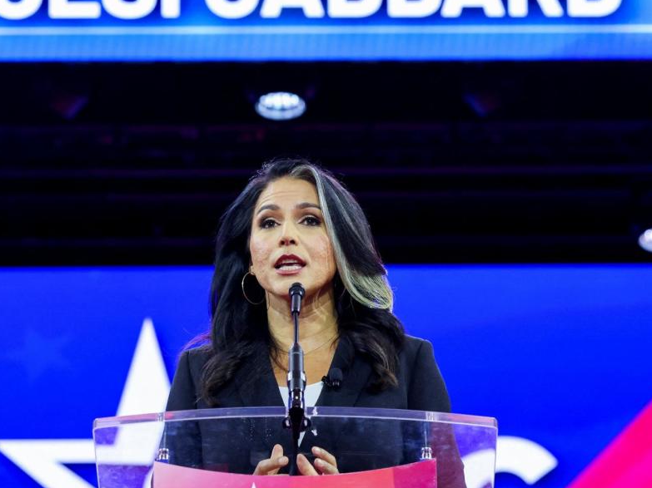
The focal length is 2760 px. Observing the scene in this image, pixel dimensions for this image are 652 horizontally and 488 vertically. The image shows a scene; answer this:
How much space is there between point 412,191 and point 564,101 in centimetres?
118

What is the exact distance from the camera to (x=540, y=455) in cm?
990

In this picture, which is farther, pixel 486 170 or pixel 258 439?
pixel 486 170

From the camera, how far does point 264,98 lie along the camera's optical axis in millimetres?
9359

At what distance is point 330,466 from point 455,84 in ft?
18.9

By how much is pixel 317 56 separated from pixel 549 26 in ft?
2.42

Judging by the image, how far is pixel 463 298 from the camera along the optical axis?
10441 millimetres

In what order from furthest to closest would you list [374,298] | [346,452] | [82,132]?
[82,132] → [374,298] → [346,452]

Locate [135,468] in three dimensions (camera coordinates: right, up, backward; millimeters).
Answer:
(-254, -300, -3678)

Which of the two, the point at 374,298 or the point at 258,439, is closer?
the point at 258,439

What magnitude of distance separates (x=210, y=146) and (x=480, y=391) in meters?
1.34

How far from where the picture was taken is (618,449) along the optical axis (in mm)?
9942

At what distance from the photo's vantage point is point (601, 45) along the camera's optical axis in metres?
8.75

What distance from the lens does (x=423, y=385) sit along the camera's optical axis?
4652 mm

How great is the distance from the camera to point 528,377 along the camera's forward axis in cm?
1023

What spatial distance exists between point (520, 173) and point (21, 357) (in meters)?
1.99

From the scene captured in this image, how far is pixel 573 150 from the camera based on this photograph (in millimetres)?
10122

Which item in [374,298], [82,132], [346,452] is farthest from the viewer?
[82,132]

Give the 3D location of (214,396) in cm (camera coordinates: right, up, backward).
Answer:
(-18, -25, -452)

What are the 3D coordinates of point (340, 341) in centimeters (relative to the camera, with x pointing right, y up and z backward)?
(2, -16, -459)

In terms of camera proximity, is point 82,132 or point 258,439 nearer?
point 258,439

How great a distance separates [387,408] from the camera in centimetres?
403

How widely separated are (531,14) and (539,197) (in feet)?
6.05
